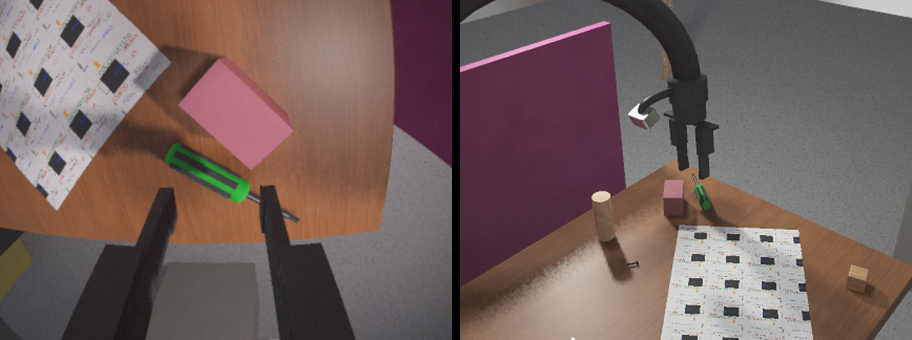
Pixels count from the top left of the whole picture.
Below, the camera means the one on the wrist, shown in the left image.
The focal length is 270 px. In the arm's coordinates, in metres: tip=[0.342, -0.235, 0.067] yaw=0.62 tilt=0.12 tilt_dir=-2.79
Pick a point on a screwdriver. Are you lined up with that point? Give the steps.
Screwdriver: pixel (213, 176)
Where the gripper would land: (229, 159)
Gap right in the image ≈ -0.010 m
Gap up in the image ≈ -0.005 m
Image right, in the arm's axes = (cos(yaw), sin(yaw)) = (cos(0.62), sin(0.62)) = (0.814, 0.581)
Image up, in the arm's axes = (-sin(yaw), cos(yaw)) = (-0.581, 0.814)
Move = gap right · image right + gap up · image up = -0.010 · (0.814, 0.581) + (-0.005) · (-0.581, 0.814) = (-0.005, -0.010) m
Target = tip + move = (0.342, -0.235) + (-0.005, -0.010) = (0.337, -0.245) m
Length of the move = √((-0.005)² + (-0.010)²) = 0.011 m
Lined up (within 0.02 m)? 0.011 < 0.02, so yes
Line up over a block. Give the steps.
Block: pixel (237, 113)
Where the gripper would land: (229, 159)
Gap right in the image ≈ 0.010 m
Gap up in the image ≈ 0.046 m
Image right, in the arm's axes = (cos(yaw), sin(yaw)) = (cos(0.62), sin(0.62)) = (0.814, 0.581)
Image up, in the arm's axes = (-sin(yaw), cos(yaw)) = (-0.581, 0.814)
Move = gap right · image right + gap up · image up = 0.010 · (0.814, 0.581) + 0.046 · (-0.581, 0.814) = (-0.019, 0.043) m
Target = tip + move = (0.342, -0.235) + (-0.019, 0.043) = (0.323, -0.192) m
Length of the move = √((-0.019)² + 0.043²) = 0.047 m
Lined up before the move (within 0.02 m)? 0.047 ≥ 0.02, so no
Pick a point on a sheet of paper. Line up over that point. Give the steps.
Sheet of paper: pixel (44, 56)
Where the gripper would land: (229, 159)
Gap right in the image ≈ -0.161 m
Gap up in the image ≈ 0.094 m
Image right, in the arm's axes = (cos(yaw), sin(yaw)) = (cos(0.62), sin(0.62)) = (0.814, 0.581)
Image up, in the arm's axes = (-sin(yaw), cos(yaw)) = (-0.581, 0.814)
Move = gap right · image right + gap up · image up = -0.161 · (0.814, 0.581) + 0.094 · (-0.581, 0.814) = (-0.186, -0.017) m
Target = tip + move = (0.342, -0.235) + (-0.186, -0.017) = (0.156, -0.252) m
Length of the move = √((-0.186)² + (-0.017)²) = 0.187 m
Lined up before the move (within 0.02 m)? 0.187 ≥ 0.02, so no
